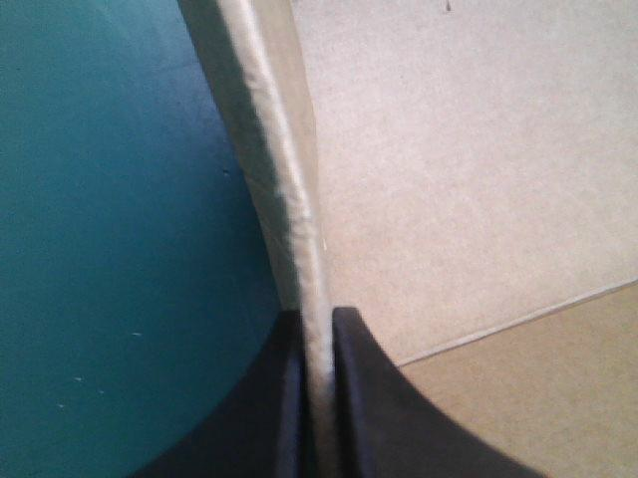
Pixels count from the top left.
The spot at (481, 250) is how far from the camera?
About 206mm.

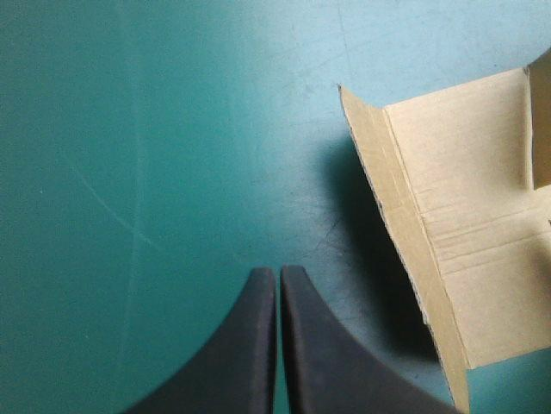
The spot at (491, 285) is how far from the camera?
About 275mm.

